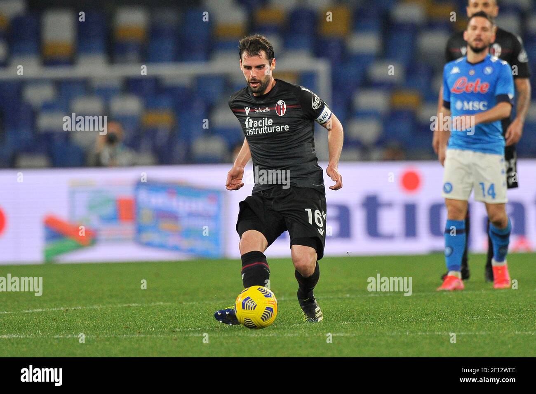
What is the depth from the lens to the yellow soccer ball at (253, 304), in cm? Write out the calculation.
Edge pixels: (234, 307), (277, 307)
Actual span across the view ≈ 25.0 cm
Span in the image = 277 − 234 = 43 px
Focal length ≈ 850 px
Distance = focal length × actual span / span in the image = 850 × 25.0 / 43 = 494.2 cm
